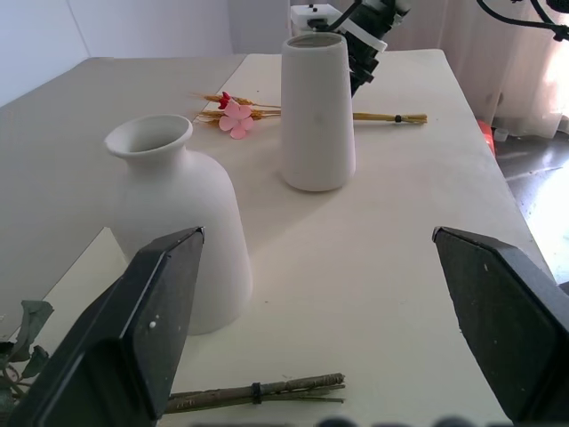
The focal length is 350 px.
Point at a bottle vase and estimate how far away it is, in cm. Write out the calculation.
Location: (219, 240)
Edge pixels: (114, 237), (238, 212)
Size in pixels = √((238 - 114)² + (237 - 212)²) = 126 px
Real size ≈ 7.6 cm
Depth = focal length × real size / size in pixels = 350 × 7.6 / 126 = 21.1 cm
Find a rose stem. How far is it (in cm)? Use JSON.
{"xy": [257, 391], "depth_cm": 21.0}
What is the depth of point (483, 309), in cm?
7.8
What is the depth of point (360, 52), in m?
0.391
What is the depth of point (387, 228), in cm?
31.6
